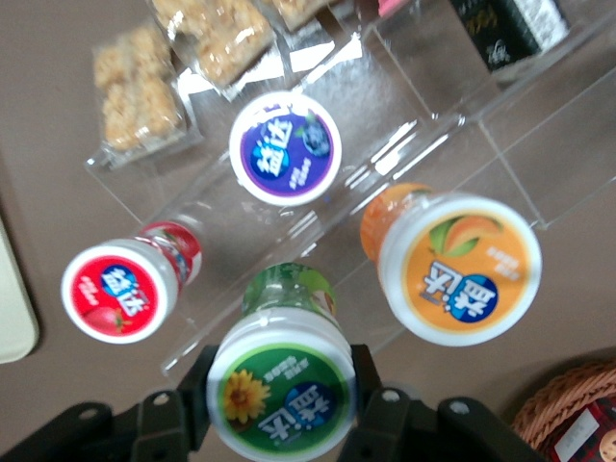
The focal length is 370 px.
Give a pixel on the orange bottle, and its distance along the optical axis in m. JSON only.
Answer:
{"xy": [457, 268], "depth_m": 0.127}

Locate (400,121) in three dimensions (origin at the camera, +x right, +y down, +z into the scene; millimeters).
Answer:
(81, -101, 340)

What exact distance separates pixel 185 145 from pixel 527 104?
12.37 inches

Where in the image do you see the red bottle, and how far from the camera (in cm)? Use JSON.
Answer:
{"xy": [124, 285], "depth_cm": 19.2}

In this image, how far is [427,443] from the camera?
0.309 ft

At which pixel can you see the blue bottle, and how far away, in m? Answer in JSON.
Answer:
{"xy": [286, 148], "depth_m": 0.180}

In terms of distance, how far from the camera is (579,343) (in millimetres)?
388

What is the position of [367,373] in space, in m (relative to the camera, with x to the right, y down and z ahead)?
(0.018, 0.046, 0.120)

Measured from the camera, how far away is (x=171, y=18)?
11.87 inches

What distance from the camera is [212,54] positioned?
0.287m

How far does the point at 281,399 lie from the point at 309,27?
306mm

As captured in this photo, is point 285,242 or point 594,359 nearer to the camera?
point 285,242

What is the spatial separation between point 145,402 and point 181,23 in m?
0.299

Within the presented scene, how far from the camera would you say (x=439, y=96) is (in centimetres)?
33.6

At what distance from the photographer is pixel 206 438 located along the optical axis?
40.6 cm

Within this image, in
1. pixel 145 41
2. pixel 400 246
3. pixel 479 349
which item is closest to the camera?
pixel 400 246

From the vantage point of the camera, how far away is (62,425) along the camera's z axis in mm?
95

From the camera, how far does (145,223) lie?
35.8 centimetres

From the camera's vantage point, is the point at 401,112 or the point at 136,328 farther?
the point at 401,112

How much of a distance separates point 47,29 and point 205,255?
0.244 metres

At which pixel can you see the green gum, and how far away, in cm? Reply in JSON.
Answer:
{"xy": [282, 387], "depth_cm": 12.7}
